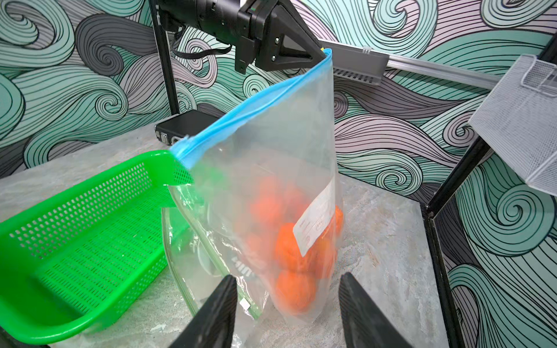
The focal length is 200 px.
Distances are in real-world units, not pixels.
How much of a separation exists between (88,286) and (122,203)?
0.185 m

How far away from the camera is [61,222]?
388mm

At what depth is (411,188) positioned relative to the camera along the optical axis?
723 millimetres

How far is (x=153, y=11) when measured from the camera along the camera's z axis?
742 mm

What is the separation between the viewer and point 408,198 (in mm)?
742

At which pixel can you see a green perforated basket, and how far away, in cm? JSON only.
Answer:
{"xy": [90, 211], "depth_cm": 42.7}

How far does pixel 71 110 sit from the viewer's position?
2.040 ft

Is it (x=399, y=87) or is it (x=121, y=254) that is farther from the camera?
(x=399, y=87)

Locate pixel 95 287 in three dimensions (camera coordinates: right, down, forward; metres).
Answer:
(-0.343, 0.195, 0.356)

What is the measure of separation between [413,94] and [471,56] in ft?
0.465

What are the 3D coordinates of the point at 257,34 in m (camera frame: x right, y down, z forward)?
(-0.030, -0.147, 0.223)

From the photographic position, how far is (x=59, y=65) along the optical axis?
0.571 meters

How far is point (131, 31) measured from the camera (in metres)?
0.709

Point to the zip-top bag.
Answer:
[270, 169]

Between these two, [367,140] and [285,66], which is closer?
[285,66]

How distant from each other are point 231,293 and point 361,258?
1.616 feet

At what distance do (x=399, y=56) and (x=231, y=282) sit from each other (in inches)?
26.71

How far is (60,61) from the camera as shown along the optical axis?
57.1cm

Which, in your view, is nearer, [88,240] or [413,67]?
[88,240]
